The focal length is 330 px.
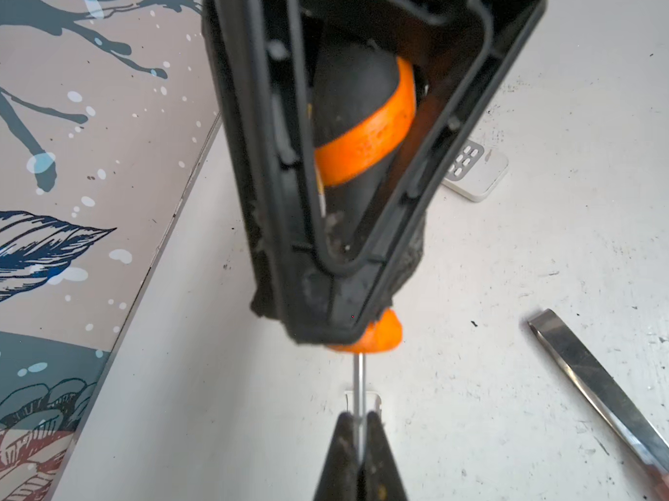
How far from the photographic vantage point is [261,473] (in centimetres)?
29.9

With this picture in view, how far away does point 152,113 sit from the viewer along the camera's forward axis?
0.503 m

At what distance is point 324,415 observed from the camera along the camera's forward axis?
0.298 meters

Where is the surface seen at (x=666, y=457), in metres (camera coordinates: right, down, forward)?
(0.201, 0.117, 0.187)

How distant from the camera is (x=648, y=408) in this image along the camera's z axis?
216mm

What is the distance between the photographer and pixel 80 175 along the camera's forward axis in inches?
16.82

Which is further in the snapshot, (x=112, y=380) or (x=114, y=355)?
(x=114, y=355)

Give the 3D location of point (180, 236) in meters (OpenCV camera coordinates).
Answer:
(-0.214, -0.019, 0.475)

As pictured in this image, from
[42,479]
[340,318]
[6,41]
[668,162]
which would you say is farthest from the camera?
[42,479]

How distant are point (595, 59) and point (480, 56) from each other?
0.424m

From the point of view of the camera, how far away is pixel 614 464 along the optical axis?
212 millimetres

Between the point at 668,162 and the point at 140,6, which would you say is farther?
the point at 140,6

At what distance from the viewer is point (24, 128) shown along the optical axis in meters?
0.379

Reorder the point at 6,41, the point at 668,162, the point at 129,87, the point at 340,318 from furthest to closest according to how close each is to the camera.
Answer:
the point at 129,87, the point at 6,41, the point at 668,162, the point at 340,318

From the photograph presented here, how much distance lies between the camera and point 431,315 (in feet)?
0.977

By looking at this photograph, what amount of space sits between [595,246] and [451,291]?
0.127 meters

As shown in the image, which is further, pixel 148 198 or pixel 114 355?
pixel 148 198

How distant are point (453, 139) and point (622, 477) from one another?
0.895 ft

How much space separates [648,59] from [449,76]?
0.432 meters

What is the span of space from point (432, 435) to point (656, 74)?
40.3 centimetres

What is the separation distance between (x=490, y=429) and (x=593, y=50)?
0.401 meters

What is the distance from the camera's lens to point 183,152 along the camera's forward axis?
1.801 feet

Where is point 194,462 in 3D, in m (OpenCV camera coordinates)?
(-0.132, 0.188, 0.327)
